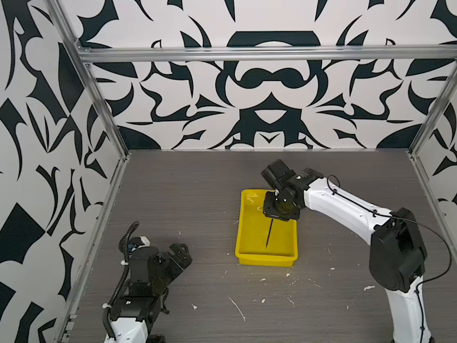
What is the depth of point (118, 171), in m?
1.242
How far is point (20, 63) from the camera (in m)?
0.744
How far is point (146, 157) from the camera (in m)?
1.237
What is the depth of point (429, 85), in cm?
106.5
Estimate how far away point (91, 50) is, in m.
0.942
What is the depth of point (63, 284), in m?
0.899
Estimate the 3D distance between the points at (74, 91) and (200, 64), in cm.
42.5
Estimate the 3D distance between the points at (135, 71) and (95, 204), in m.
0.477
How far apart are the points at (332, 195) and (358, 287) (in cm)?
40.4
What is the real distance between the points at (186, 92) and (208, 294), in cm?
67.8
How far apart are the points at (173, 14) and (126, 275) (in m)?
0.716
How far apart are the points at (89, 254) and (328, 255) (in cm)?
76.9
